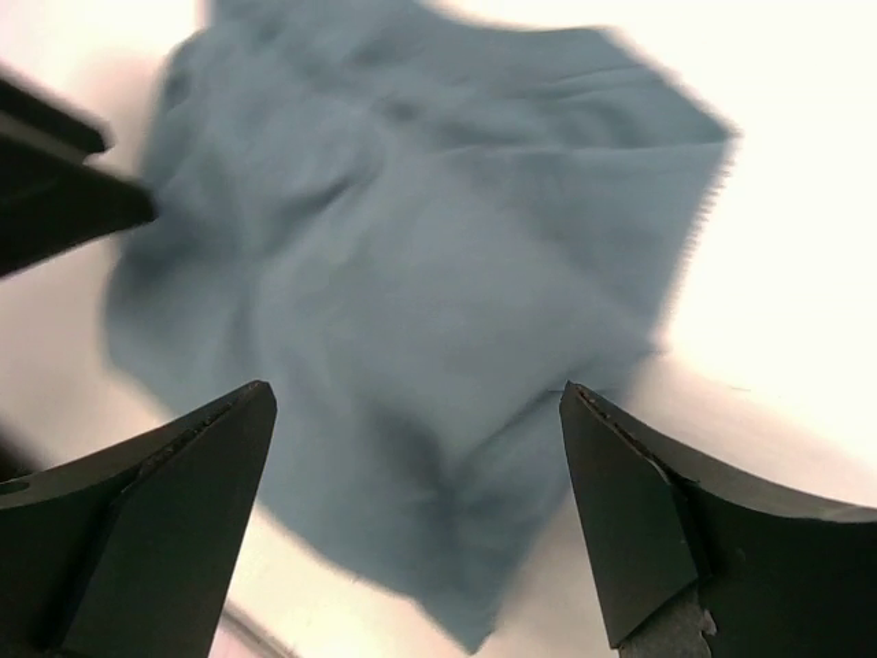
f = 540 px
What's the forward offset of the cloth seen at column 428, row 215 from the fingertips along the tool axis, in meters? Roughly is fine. About 0.12 m.
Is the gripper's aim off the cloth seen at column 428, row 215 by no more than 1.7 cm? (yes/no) no
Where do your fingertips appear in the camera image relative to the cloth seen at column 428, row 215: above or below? Below.
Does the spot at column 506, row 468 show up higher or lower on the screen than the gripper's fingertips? Lower.
